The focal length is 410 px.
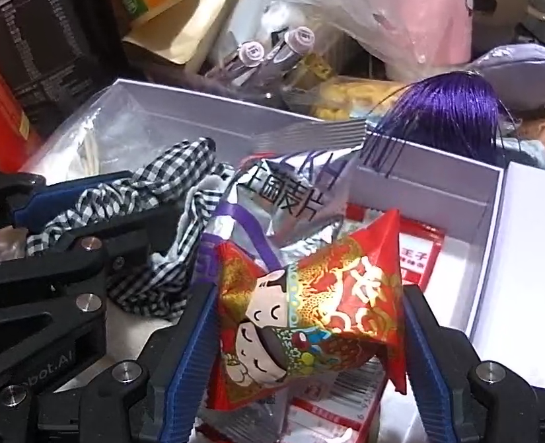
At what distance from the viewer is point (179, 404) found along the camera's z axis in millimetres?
77

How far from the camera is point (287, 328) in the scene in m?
0.10

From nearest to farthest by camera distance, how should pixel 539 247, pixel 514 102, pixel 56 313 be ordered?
pixel 56 313, pixel 539 247, pixel 514 102

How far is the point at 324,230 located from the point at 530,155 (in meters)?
0.10

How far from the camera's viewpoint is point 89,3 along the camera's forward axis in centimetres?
20.7

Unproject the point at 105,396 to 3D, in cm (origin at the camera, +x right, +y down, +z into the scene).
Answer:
(-3.4, 3.5, 7.2)

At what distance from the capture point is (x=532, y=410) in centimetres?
6.0

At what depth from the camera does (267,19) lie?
7.81 inches

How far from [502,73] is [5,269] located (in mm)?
214

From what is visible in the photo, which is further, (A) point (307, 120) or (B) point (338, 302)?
(A) point (307, 120)

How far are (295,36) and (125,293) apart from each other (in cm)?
12.9

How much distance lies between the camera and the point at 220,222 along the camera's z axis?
0.471 ft

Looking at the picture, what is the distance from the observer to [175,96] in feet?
0.68

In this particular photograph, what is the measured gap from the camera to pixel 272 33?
19.2 centimetres

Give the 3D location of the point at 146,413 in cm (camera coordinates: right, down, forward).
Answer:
(-2.5, 3.8, 7.2)

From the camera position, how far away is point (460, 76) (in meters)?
0.16

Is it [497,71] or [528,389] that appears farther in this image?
[497,71]

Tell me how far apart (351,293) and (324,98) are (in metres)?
0.13

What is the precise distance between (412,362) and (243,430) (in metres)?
0.07

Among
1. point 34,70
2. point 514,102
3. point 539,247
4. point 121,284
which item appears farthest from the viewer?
point 34,70

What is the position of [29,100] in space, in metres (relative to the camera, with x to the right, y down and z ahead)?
(-0.167, -0.077, 0.231)

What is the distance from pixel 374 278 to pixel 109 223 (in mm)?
90

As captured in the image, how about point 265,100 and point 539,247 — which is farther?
point 265,100
